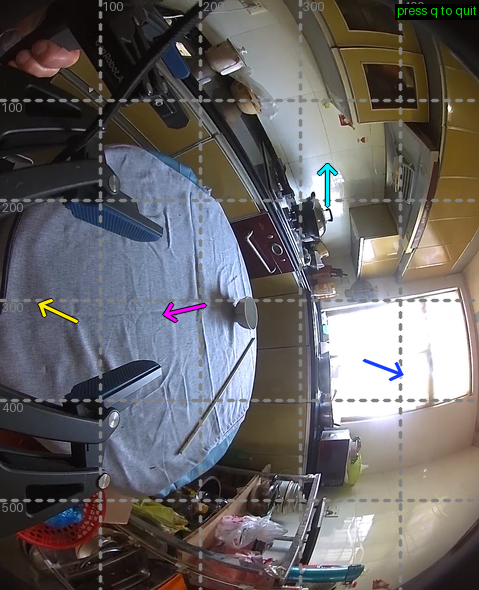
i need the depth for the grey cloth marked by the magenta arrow 47.0 centimetres.
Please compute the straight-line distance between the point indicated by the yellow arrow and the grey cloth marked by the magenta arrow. 26.6 centimetres.
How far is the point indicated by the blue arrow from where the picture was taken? 156.5 centimetres.
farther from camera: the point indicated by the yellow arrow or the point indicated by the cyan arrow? The point indicated by the cyan arrow.
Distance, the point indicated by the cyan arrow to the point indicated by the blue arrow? 195.2 centimetres.
